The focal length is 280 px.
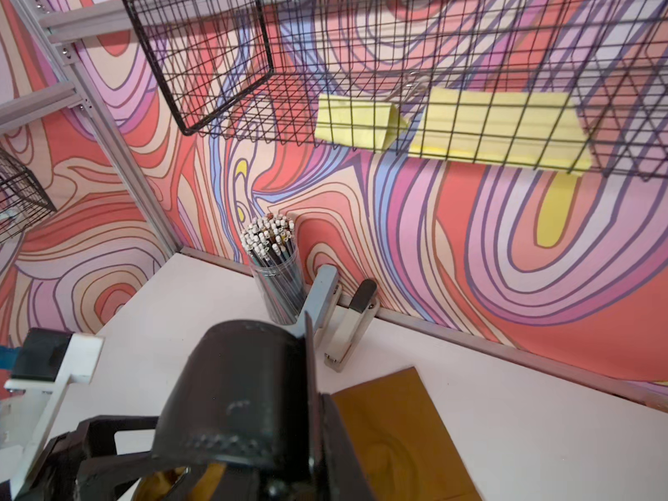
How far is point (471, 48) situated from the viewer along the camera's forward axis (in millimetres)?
286

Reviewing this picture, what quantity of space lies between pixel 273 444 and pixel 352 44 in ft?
1.17

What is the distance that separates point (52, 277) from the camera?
48.8 centimetres

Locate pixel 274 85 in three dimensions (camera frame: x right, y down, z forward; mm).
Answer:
(-82, -208, 371)

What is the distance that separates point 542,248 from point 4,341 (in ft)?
2.87

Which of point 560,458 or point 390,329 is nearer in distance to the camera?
point 560,458

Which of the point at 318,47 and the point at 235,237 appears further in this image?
the point at 235,237

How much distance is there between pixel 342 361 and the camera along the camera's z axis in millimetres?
463

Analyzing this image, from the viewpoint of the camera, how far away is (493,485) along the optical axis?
363 mm

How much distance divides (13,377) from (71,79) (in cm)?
53.2

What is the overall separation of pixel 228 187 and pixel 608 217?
1.764 feet

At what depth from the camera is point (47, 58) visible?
1.395 feet

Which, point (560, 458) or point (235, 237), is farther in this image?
point (235, 237)

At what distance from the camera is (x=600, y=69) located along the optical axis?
270 mm

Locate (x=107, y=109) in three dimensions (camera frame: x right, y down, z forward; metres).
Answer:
(-0.448, -0.261, 0.501)

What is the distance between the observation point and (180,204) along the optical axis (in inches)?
23.93

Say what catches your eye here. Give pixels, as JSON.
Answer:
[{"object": "wire basket", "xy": [216, 78]}]

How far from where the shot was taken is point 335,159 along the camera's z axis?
0.41 meters
